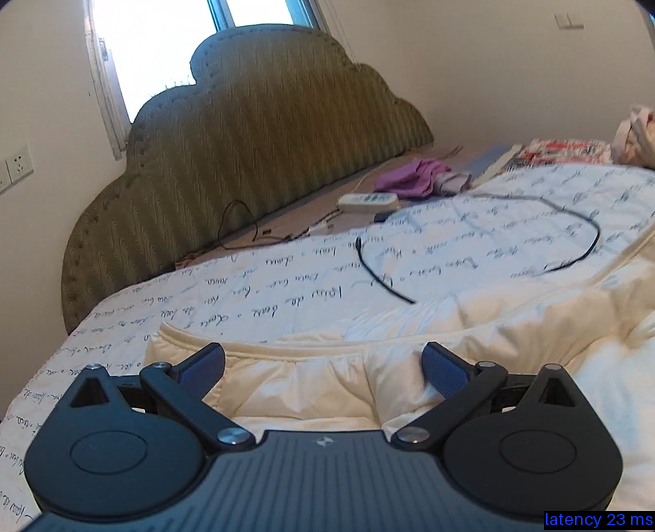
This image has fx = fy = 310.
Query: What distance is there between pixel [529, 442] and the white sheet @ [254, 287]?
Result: ~0.424m
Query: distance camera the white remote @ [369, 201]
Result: ~0.787m
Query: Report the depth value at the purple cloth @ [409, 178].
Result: ~0.814m
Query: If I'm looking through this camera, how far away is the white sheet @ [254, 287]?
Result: ~0.446m
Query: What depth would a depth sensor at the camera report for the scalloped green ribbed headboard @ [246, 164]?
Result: ~0.994m
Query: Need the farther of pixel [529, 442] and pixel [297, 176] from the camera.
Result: Pixel [297, 176]
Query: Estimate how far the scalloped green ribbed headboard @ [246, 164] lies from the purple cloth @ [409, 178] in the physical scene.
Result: ~0.549m
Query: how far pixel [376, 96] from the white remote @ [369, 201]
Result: ~0.965m
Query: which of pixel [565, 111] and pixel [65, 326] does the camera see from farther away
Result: Pixel [565, 111]
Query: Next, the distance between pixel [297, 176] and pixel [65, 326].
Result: ~0.968m
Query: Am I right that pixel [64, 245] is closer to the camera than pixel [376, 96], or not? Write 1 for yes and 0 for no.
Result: 1
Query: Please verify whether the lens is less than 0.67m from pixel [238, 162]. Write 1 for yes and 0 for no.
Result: 0
